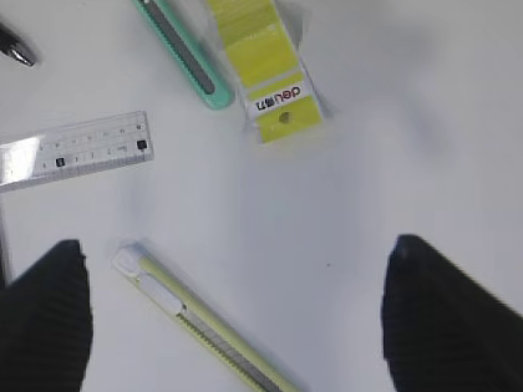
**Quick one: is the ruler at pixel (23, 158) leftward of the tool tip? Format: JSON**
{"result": true}

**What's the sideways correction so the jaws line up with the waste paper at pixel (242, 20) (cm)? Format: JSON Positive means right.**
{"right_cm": 1.0}

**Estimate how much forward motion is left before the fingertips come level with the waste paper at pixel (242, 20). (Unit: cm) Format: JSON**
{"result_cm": 23.3}

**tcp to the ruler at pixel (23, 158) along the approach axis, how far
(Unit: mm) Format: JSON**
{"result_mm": 231}

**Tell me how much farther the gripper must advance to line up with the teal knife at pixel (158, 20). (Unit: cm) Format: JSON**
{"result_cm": 24.5}

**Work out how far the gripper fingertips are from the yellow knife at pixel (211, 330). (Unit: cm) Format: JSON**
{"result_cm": 22.8}

